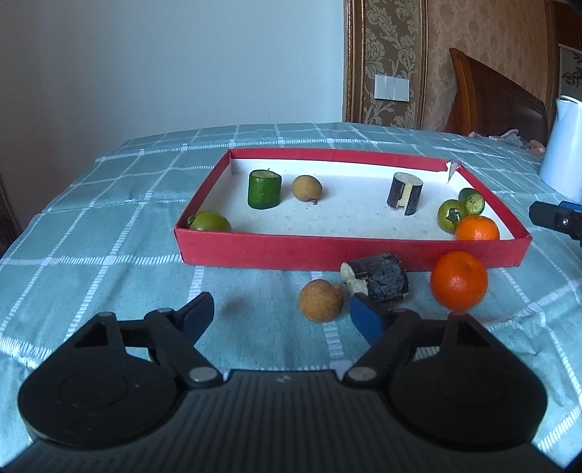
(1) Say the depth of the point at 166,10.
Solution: 21 inches
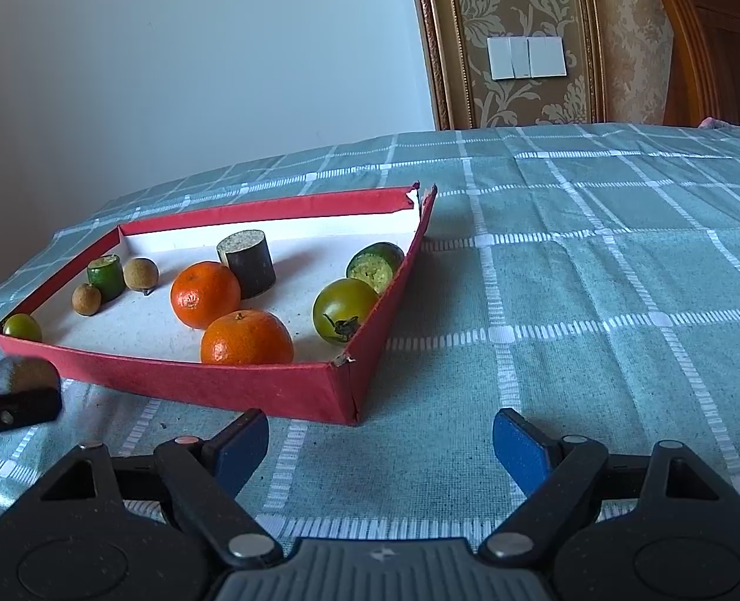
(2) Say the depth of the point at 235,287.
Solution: 10 inches
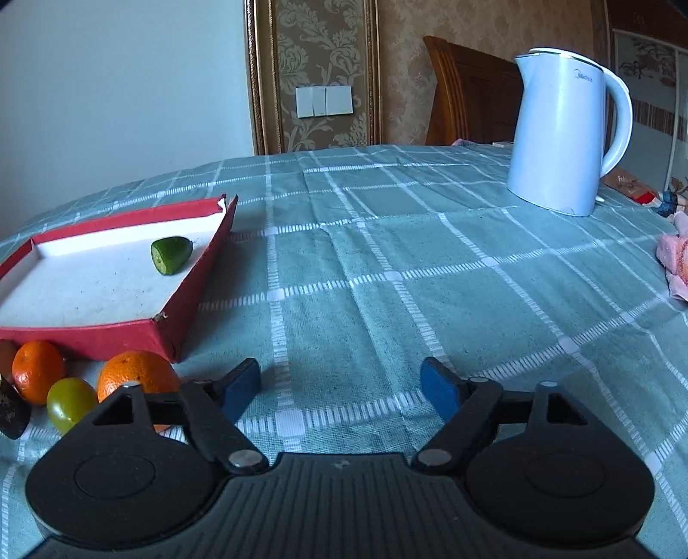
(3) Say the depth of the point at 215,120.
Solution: 30 inches
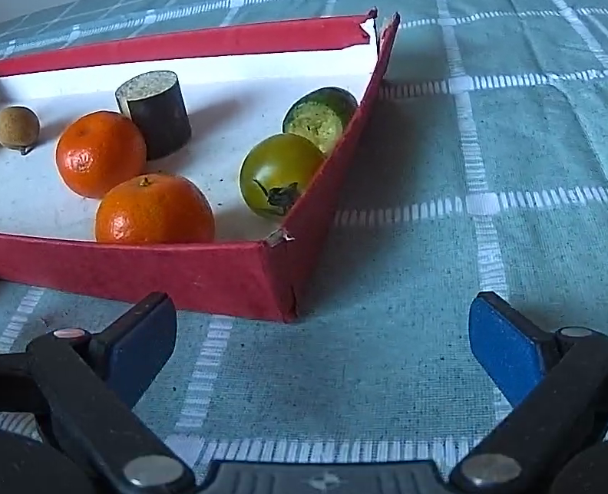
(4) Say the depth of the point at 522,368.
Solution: 4 inches
